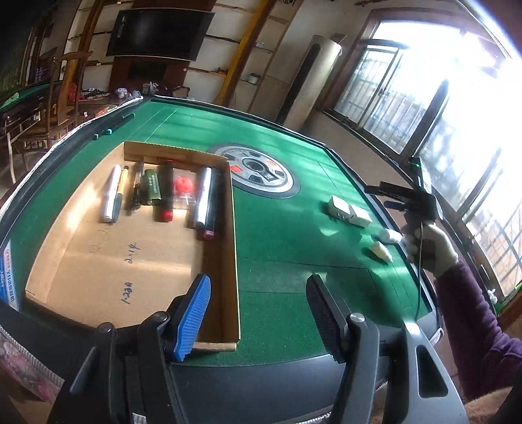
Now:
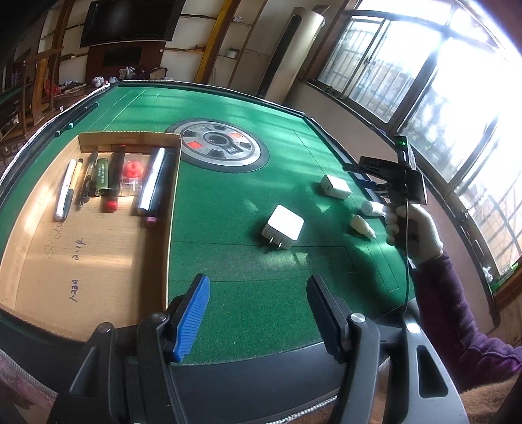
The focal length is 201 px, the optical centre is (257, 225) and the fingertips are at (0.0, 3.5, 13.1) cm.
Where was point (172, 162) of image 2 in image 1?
[219, 182]
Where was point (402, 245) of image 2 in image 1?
[417, 266]
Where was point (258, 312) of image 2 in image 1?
[304, 321]
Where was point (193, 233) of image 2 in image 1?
[244, 249]
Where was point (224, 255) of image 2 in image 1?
[273, 270]
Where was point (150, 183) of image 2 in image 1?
[203, 199]
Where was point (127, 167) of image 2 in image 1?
[177, 181]
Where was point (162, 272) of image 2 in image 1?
[226, 283]
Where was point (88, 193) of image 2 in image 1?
[139, 201]
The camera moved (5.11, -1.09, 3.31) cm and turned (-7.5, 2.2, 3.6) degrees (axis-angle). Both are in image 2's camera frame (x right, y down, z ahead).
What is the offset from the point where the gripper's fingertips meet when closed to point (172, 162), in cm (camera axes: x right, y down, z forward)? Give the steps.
Same point in image 1: (219, 182)
Lens distortion: too large to triangulate
Depth by eye ≈ 27.9 cm
Right of the camera ≈ -13.2 cm
Down from the camera ≈ -9.6 cm
From the fingertips = (right, down, depth) − fingertips = (-13.2, -9.6, 27.9) − (0.0, 3.5, 13.1) = (-13.2, -13.1, 14.8) cm
Between the fingers? no
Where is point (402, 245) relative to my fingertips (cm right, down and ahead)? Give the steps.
Same point in image 1: (417, 266)
Lens distortion: too large to triangulate
Depth by eye ≈ 26.0 cm
Right of the camera ≈ 23.2 cm
Down from the camera ≈ 3.2 cm
From the fingertips = (right, down, depth) − fingertips = (23.2, 3.2, 26.0) − (0.0, 3.5, 13.1) = (23.2, -0.3, 12.9) cm
Between the fingers? no
